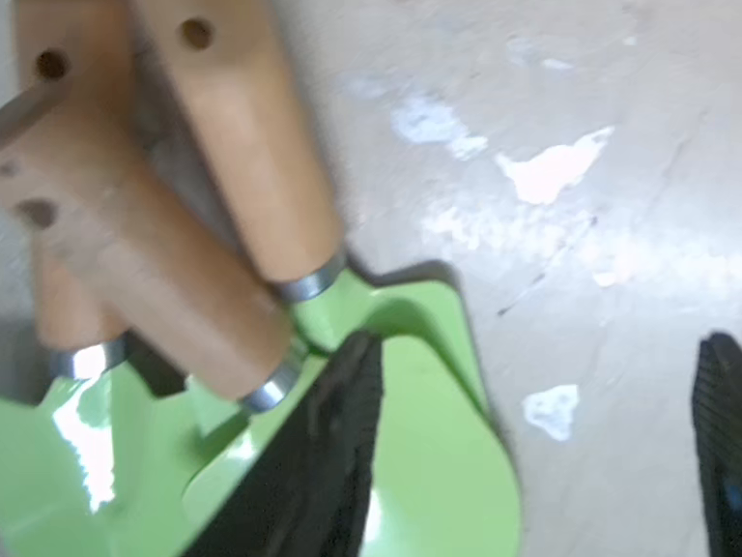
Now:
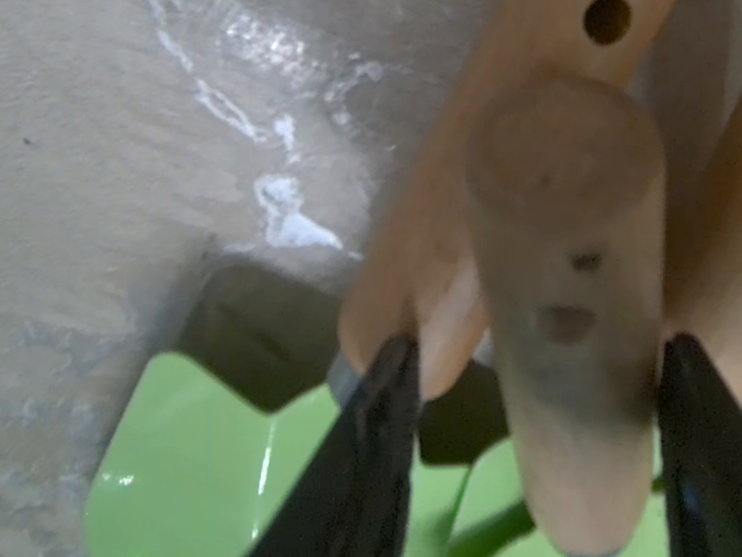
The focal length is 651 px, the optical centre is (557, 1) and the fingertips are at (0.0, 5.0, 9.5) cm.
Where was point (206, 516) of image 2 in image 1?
[71, 510]
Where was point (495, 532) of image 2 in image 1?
[233, 427]
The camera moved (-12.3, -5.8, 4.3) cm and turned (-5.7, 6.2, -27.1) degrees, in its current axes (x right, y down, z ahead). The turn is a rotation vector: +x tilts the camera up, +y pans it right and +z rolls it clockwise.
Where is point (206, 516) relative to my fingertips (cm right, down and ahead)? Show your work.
Same point in image 1: (71, 510)
Lens distortion: small
Without the rotation = (71, 510) rotated by (5.7, -6.2, 27.1) degrees = (-197, 163)
Disparity in x = -197 - 206 = -403 px
Pixels from centre = -197 - 557 = -754 px
Depth = (focal length × move right - pixels from centre × move ahead) / disparity = (651 × (-12.3) - (-754) × 4.3) / (-403) = (-8007.3 - (-3242.2)) / (-403) = -4765.1 / (-403) = 11.8 cm
Right of the camera ≈ -6.4 cm
Down from the camera ≈ 8.8 cm
Offset = (right, down, depth) - fingertips = (-6.4, 8.8, 11.8) - (0.0, 5.0, 9.5) = (-6.4, 3.8, 2.3) cm
Between the fingers? no
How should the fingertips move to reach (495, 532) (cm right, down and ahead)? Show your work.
Same point in image 1: (233, 427)
Lens distortion: small
Without the rotation = (233, 427) rotated by (5.7, -6.2, 27.1) degrees = (7, 159)
Disparity in x = 7 - 495 = -488 px
Pixels from centre = 7 - 557 = -550 px
Depth = (focal length × move right - pixels from centre × move ahead) / disparity = (651 × (-12.3) - (-550) × 4.3) / (-488) = (-8007.3 - (-2365)) / (-488) = -5642.3 / (-488) = 11.6 cm
Right of the camera ≈ -1.1 cm
Down from the camera ≈ 8.9 cm
Offset = (right, down, depth) - fingertips = (-1.1, 8.9, 11.6) - (0.0, 5.0, 9.5) = (-1.1, 3.9, 2.1) cm
Between the fingers? no
